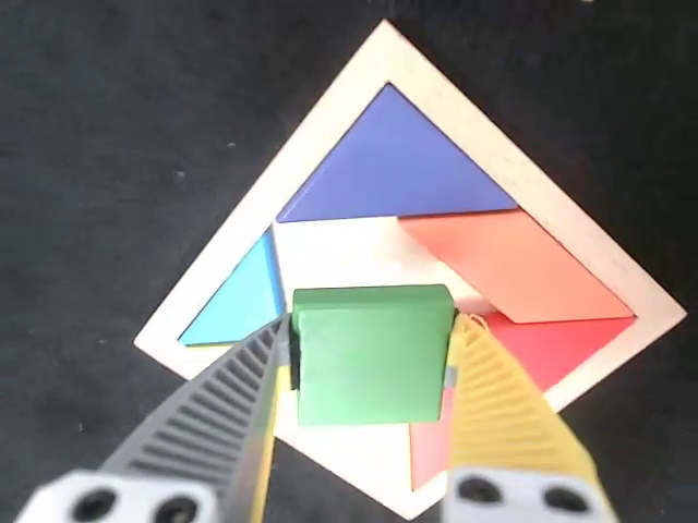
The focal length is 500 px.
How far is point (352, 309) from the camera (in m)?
0.111
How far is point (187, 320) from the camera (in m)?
0.155
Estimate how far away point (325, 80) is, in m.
0.127
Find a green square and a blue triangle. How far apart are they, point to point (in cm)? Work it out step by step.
Green square: pixel (371, 365), depth: about 11.7 cm
Blue triangle: pixel (393, 163), depth: about 13.0 cm
Gap across the image: about 5.0 cm
Depth gap = 13.0 - 11.7 = 1.3 cm
Straight-line distance = sqrt(gap across the image^2 + depth gap^2) = sqrt(5.0^2 + 1.3^2) = 5.2 cm
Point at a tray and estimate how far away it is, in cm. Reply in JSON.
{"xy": [274, 191], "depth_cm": 13.7}
